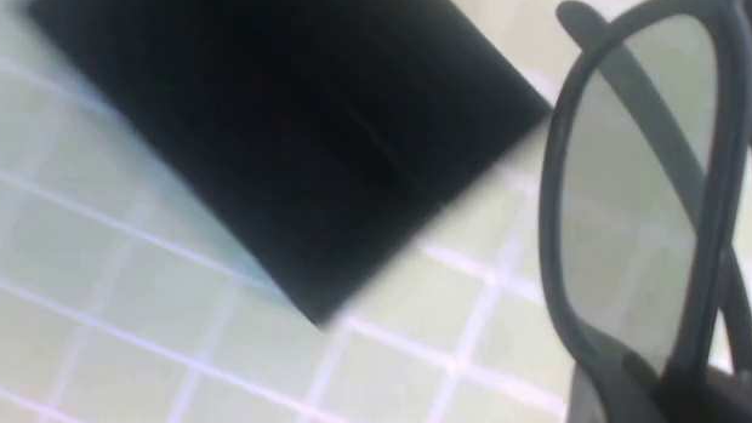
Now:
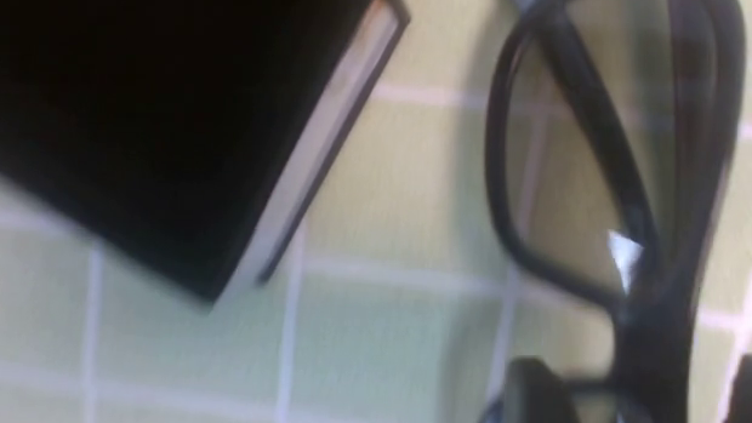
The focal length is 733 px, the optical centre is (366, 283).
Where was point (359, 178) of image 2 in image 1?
[401, 277]
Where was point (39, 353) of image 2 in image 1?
[177, 324]
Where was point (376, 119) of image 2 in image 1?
[419, 248]
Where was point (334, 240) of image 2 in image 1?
[376, 306]
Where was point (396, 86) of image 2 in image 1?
[434, 235]
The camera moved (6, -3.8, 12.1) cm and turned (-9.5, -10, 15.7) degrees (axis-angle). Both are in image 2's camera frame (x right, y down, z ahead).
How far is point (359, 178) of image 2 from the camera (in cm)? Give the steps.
In image 1: (401, 277)
Lens distortion: small
Without the rotation = (401, 277) rotated by (9.5, 10, -15.7) degrees = (512, 126)
Shift in x = 512 - 359 = 153 px
Pixels from centre = 512 - 366 = 146 px
Depth = (focal length * move right - pixels from centre * move ahead) / shift = (733 * 6 - 146 * 12.1) / 153 = (4398 - 1766.6) / 153 = 2631.4 / 153 = 17.2 cm
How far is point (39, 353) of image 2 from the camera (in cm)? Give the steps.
In image 1: (177, 324)
Lens distortion: small
Without the rotation = (177, 324) rotated by (9.5, 10, -15.7) degrees = (309, 235)
Shift in x = 309 - 39 = 270 px
Pixels from centre = 309 - 366 = -57 px
Depth = (focal length * move right - pixels from centre * move ahead) / shift = (733 * 6 - (-57) * 12.1) / 270 = (4398 - (-689.7)) / 270 = 5087.7 / 270 = 18.8 cm
